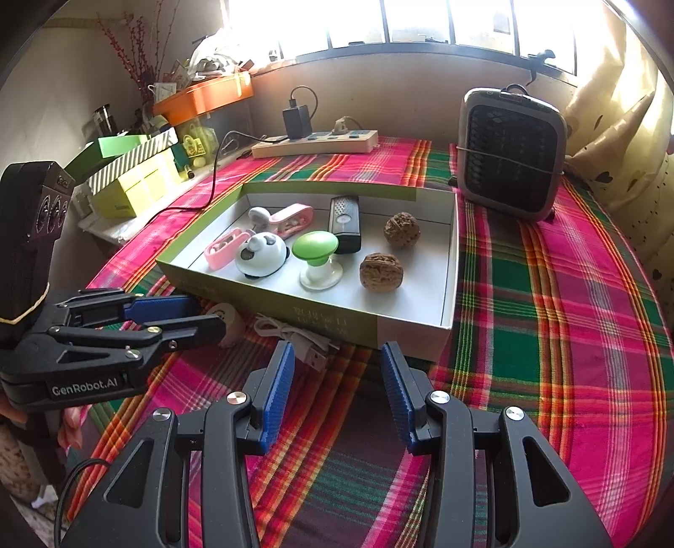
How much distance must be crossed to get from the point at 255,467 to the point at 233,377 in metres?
0.061

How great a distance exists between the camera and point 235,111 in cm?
52.6

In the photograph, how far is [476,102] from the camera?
17.6cm

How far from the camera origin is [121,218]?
0.432m

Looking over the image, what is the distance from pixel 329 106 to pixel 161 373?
61.3cm

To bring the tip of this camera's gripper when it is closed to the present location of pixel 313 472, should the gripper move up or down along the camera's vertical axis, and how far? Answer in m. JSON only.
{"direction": "down", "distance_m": 0.059}

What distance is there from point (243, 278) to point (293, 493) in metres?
0.168

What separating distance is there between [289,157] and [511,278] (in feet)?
1.387

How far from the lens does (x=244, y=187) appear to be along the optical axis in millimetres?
286

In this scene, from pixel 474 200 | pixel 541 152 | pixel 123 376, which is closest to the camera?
pixel 123 376

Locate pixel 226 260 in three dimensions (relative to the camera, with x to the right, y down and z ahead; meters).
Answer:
(-0.101, -0.021, 0.226)

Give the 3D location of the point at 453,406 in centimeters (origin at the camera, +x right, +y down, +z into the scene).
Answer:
(3.9, 4.0, 7.1)

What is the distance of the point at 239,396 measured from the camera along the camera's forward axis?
0.077 meters

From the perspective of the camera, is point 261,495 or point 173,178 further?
point 173,178

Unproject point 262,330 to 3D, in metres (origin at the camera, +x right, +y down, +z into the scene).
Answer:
(-0.048, 0.032, 0.167)

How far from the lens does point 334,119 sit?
531 millimetres

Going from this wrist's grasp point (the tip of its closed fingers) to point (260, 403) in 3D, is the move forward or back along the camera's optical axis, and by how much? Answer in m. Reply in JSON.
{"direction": "back", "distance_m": 0.054}

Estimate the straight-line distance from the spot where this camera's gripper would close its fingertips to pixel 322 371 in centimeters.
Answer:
2.2

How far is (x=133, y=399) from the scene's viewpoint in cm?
13.9

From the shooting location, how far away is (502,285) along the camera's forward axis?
0.558 ft

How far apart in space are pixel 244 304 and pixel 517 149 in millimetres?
275

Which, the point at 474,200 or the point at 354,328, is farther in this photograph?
the point at 474,200

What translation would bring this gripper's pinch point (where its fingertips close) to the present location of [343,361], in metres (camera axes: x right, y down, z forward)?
(0.004, 0.010, 0.021)

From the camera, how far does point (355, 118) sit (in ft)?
1.674

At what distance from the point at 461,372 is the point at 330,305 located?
0.086m

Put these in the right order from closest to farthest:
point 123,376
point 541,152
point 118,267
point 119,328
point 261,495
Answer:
point 123,376, point 261,495, point 541,152, point 119,328, point 118,267
